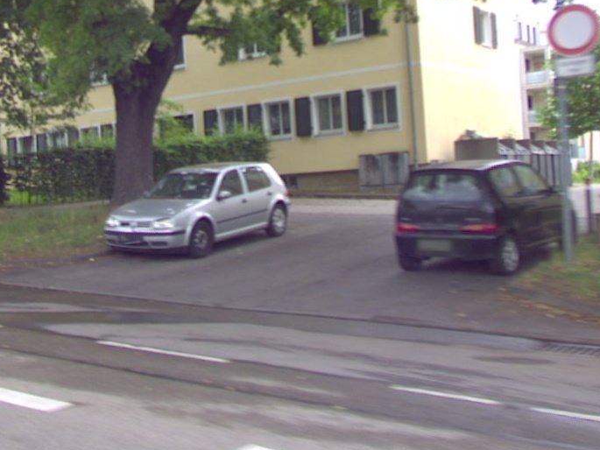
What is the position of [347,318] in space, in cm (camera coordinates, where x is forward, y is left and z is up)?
(978, -48, -98)

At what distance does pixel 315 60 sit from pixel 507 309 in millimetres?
19971

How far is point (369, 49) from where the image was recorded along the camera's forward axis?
28.1 m

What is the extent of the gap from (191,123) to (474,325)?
76.9ft

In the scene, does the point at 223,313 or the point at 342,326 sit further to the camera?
the point at 223,313

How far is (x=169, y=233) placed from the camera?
13969 mm

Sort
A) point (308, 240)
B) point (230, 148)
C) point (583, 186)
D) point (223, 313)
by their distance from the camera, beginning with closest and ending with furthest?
point (223, 313), point (583, 186), point (308, 240), point (230, 148)

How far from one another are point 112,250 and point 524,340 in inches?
306

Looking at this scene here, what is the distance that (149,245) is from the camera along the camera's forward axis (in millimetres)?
13920

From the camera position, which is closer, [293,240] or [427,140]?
[293,240]

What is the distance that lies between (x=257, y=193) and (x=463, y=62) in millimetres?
16208

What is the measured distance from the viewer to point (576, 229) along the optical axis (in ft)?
43.9

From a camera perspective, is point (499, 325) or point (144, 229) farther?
point (144, 229)

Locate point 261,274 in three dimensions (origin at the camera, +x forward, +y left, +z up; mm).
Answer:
(13280, 594, -721)

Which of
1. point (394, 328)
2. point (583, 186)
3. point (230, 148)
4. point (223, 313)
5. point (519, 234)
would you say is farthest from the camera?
point (230, 148)

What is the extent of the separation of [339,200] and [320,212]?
3426 millimetres

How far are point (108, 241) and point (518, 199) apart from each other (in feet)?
21.4

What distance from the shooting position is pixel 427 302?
34.8ft

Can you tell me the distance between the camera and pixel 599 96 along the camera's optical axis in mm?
41347

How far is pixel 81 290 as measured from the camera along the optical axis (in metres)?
12.2

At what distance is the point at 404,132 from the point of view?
2776cm

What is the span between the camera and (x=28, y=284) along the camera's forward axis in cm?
1287

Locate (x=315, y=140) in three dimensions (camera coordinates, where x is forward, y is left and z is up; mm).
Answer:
(29238, -449, 2713)
